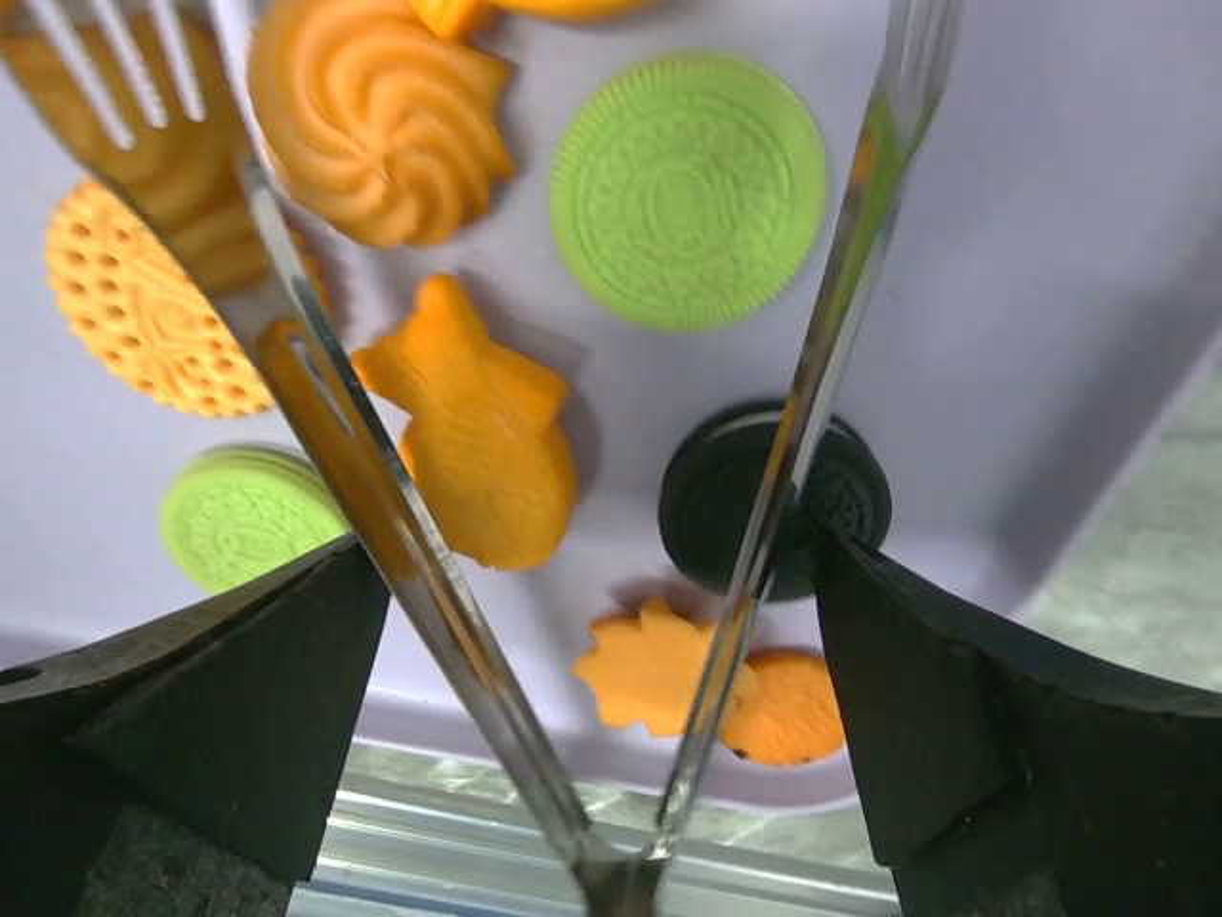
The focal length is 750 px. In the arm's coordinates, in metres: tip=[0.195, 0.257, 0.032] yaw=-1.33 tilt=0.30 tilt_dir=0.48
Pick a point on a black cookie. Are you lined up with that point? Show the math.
Black cookie: at (736, 501)
Going straight down, the gripper lands at: (607, 498)
Error right in the picture ≈ 0.026 m
Error up in the picture ≈ 0.009 m
Picture right, in the arm's axes = (cos(yaw), sin(yaw)) = (cos(-1.33), sin(-1.33)) = (0.238, -0.971)
Picture up, in the arm's axes = (-sin(yaw), cos(yaw)) = (0.971, 0.238)
Move = error right × picture right + error up × picture up = 0.026 × (0.238, -0.971) + 0.009 × (0.971, 0.238) = (0.015, -0.023) m
Target = tip + move = (0.195, 0.257) + (0.015, -0.023) = (0.210, 0.234) m
Distance to move = √(0.015² + (-0.023)²) = 0.027 m
Lined up (within 0.02 m)? 0.027 ≥ 0.02, so no
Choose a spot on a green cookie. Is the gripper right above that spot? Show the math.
Green cookie: at (688, 188)
Going straight down, the gripper lands at: (607, 498)
Error right in the picture ≈ 0.014 m
Error up in the picture ≈ 0.067 m
Picture right, in the arm's axes = (cos(yaw), sin(yaw)) = (cos(-1.33), sin(-1.33)) = (0.238, -0.971)
Picture up, in the arm's axes = (-sin(yaw), cos(yaw)) = (0.971, 0.238)
Move = error right × picture right + error up × picture up = 0.014 × (0.238, -0.971) + 0.067 × (0.971, 0.238) = (0.068, 0.002) m
Target = tip + move = (0.195, 0.257) + (0.068, 0.002) = (0.263, 0.259) m
Distance to move = √(0.068² + 0.002²) = 0.068 m
Lined up (within 0.02 m)? 0.068 ≥ 0.02, so no
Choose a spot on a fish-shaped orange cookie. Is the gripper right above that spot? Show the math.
Fish-shaped orange cookie: at (478, 444)
Going straight down, the gripper lands at: (607, 498)
Error right in the picture ≈ -0.022 m
Error up in the picture ≈ 0.022 m
Picture right, in the arm's axes = (cos(yaw), sin(yaw)) = (cos(-1.33), sin(-1.33)) = (0.238, -0.971)
Picture up, in the arm's axes = (-sin(yaw), cos(yaw)) = (0.971, 0.238)
Move = error right × picture right + error up × picture up = -0.022 × (0.238, -0.971) + 0.022 × (0.971, 0.238) = (0.016, 0.027) m
Target = tip + move = (0.195, 0.257) + (0.016, 0.027) = (0.211, 0.284) m
Distance to move = √(0.016² + 0.027²) = 0.031 m
Lined up (within 0.02 m)? 0.031 ≥ 0.02, so no
